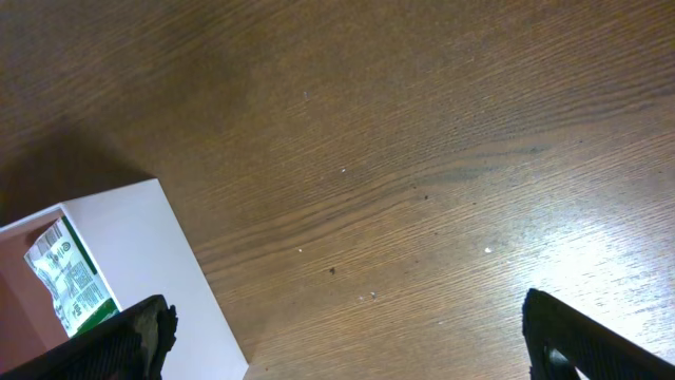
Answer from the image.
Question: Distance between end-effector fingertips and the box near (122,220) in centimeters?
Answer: around 20.1 cm

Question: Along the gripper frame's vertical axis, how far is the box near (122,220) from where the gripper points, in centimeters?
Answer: down: 4.5 cm

